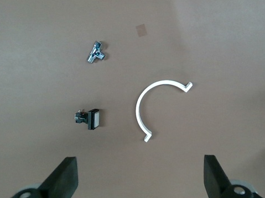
Q: Give the depth of the white curved strip at [139, 106] relative to the camera. Give it in cm. Reply in plain English.
A: Close to 58.1 cm.
Q: How far must I translate sideways so my jaws align with the white curved strip at [139, 106], in cm? Reply in plain English.
A: Roughly 3.3 cm left for the white curved strip at [139, 106].
